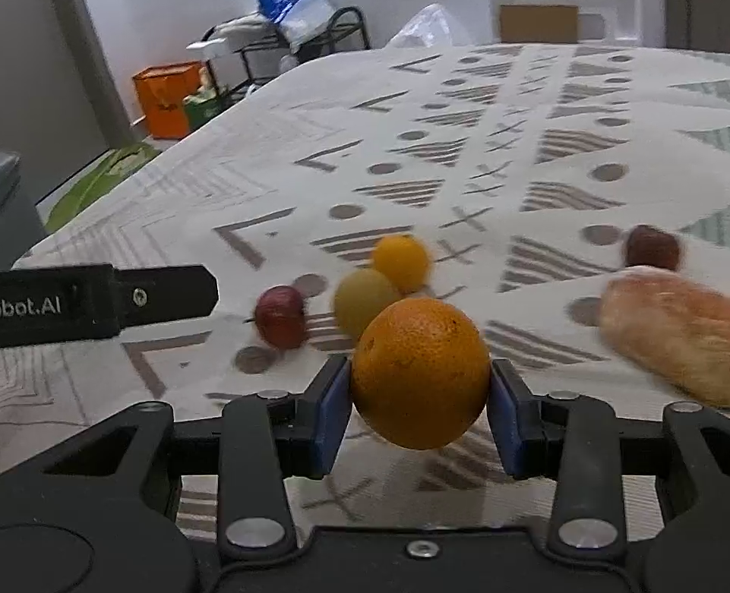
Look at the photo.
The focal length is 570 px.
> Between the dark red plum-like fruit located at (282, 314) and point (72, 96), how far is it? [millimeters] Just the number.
2742
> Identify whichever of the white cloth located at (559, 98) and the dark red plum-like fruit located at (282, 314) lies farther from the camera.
white cloth
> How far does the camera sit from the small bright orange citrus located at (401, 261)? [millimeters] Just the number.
233
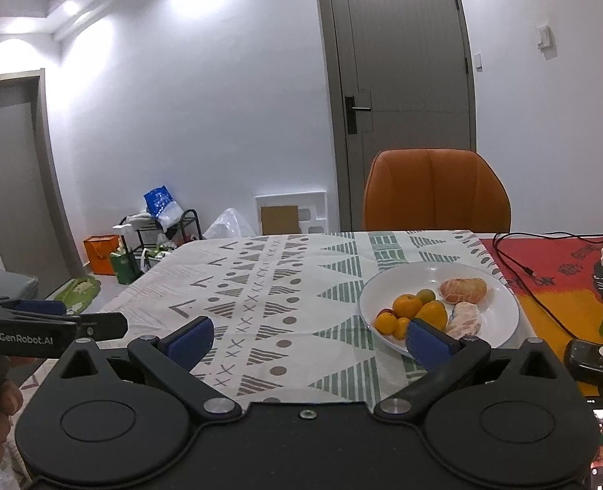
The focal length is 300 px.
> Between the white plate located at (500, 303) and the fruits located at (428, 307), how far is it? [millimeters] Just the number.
111
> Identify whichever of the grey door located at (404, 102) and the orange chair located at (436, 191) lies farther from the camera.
grey door
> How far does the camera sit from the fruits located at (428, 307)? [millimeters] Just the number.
320
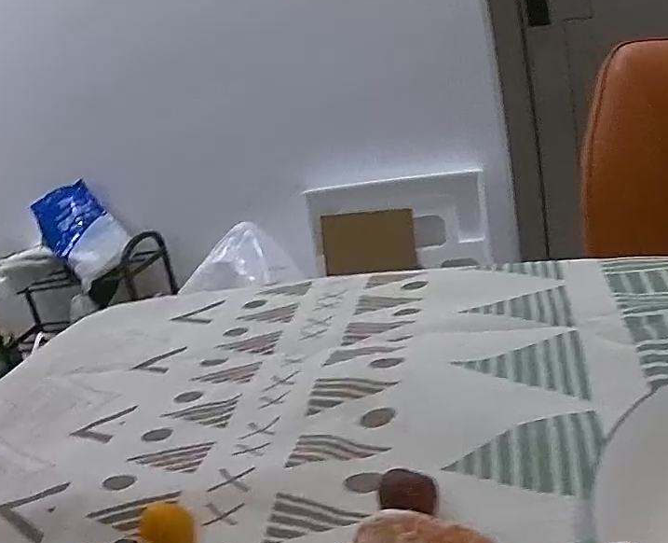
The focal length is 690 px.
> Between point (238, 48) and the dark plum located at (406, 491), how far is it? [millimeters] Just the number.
1682
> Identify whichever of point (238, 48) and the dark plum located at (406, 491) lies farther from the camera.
point (238, 48)
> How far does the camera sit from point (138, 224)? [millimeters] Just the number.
2045
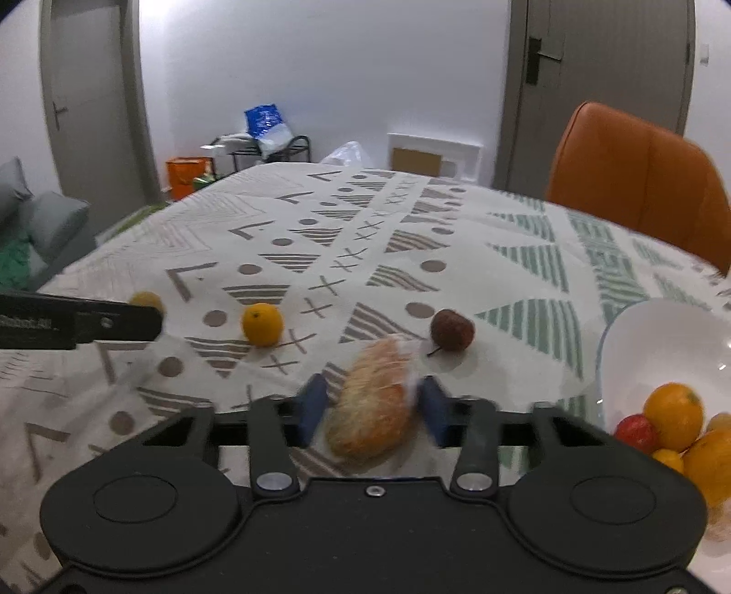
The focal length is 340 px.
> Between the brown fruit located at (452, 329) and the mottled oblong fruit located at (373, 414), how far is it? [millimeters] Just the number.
81
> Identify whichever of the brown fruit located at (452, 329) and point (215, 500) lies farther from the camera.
brown fruit located at (452, 329)
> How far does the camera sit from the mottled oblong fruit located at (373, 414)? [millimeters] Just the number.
121
